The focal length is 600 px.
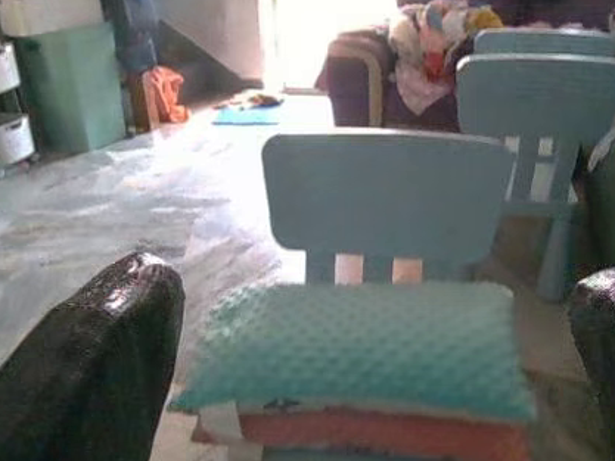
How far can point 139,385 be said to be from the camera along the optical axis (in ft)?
0.27

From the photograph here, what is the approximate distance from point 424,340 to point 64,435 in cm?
70.3

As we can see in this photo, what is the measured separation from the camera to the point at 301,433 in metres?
0.76

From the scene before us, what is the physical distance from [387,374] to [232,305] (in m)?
0.26

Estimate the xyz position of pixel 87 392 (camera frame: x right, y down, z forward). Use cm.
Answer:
(-2.5, 1.8, 6.7)

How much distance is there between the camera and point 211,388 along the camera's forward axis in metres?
0.75

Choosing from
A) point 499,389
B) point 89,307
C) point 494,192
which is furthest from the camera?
point 494,192

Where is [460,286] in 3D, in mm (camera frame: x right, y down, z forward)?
(220, 80, 847)

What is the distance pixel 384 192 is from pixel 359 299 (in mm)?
181

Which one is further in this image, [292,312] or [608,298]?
[292,312]

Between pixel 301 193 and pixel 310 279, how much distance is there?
0.469ft

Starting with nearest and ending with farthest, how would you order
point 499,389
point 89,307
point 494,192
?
1. point 89,307
2. point 499,389
3. point 494,192

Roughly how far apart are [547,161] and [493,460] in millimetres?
949

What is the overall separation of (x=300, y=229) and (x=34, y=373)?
88.2cm

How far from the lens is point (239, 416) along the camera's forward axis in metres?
0.75

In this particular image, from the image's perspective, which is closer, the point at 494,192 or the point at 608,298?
the point at 608,298

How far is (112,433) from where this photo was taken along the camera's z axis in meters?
0.07

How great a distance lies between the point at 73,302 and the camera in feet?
0.27

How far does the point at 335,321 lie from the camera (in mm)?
779

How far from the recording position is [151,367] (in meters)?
0.09

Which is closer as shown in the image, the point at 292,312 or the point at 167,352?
the point at 167,352

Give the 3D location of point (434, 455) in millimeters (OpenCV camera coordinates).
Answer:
(163, 288, 748)

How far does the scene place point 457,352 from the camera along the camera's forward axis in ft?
2.35
